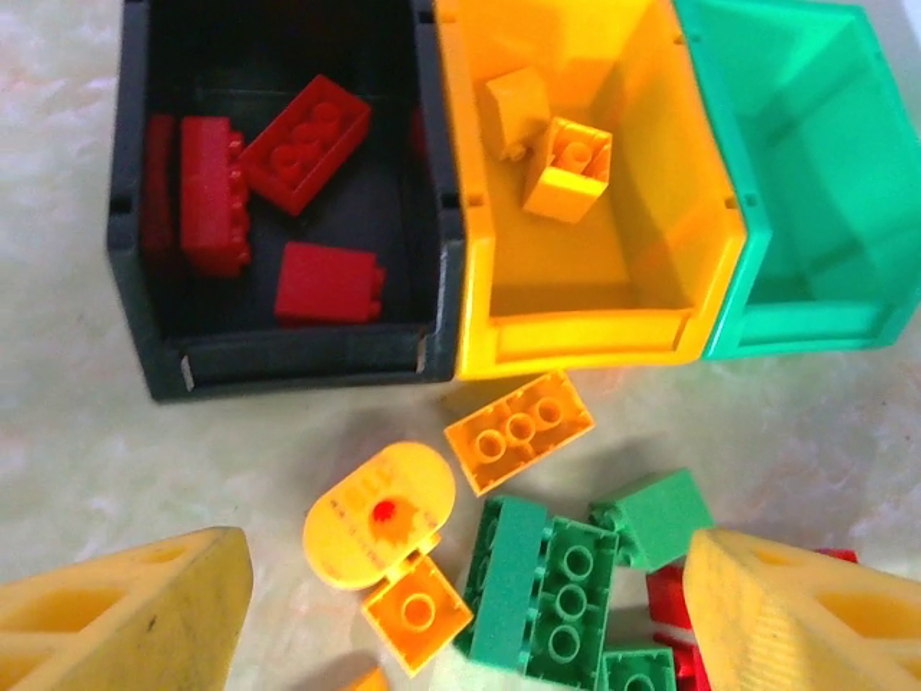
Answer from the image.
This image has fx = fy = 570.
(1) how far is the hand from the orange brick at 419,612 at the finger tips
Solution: About 0.150m straight-line.
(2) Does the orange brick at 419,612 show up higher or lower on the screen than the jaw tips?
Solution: The orange brick at 419,612 is lower in the camera image.
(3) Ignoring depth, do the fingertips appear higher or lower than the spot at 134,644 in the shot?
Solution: In the shot, the fingertips appear higher than the spot at 134,644.
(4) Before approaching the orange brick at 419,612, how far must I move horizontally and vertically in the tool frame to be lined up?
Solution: Move the gripper 0.019m to the left and 0.129m down.
